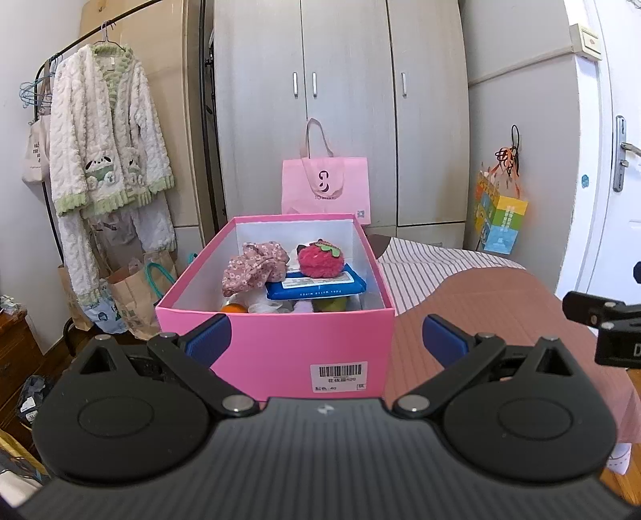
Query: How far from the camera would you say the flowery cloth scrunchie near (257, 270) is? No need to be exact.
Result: 33 cm.
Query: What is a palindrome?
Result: A palindrome is a word or phrase that reads the same forwards and backwards.
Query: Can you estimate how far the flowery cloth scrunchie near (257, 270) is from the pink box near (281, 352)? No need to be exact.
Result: 12 cm.
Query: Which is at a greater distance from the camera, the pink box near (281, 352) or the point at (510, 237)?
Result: The point at (510, 237).
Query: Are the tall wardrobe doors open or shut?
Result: The tall wardrobe doors are shut.
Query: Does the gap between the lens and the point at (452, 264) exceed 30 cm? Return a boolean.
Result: True
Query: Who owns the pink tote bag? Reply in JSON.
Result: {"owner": null, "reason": "The photo can't show who owns the bag."}
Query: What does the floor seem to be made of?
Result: The floor seems to be made of wood.
